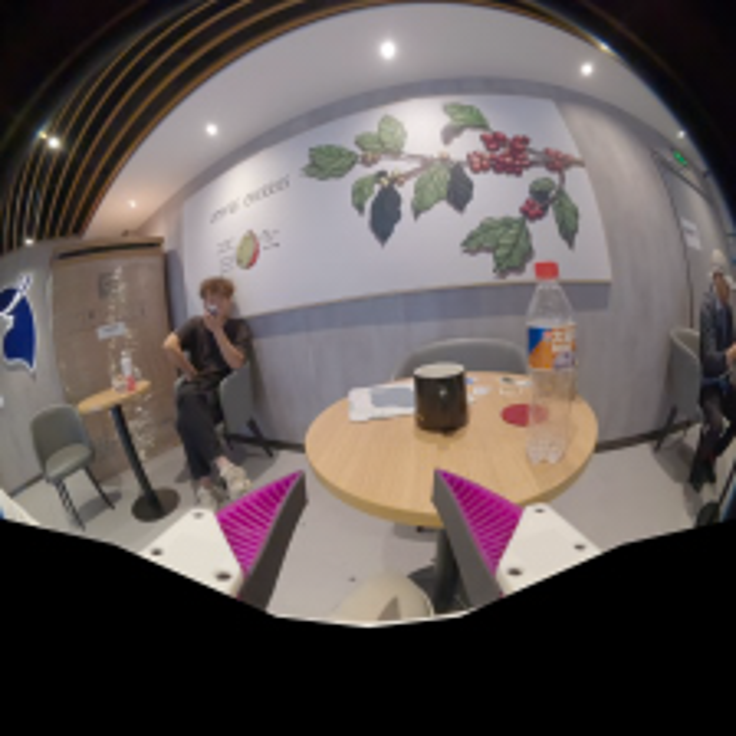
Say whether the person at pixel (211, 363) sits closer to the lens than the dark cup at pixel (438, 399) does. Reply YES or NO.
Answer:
NO
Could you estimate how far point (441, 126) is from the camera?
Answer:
112 centimeters
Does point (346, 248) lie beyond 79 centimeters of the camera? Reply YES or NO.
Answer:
YES
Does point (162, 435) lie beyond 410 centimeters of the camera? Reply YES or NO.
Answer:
NO
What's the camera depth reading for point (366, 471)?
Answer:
37 centimeters
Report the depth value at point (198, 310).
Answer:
202 centimeters
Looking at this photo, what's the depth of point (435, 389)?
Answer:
44 centimeters
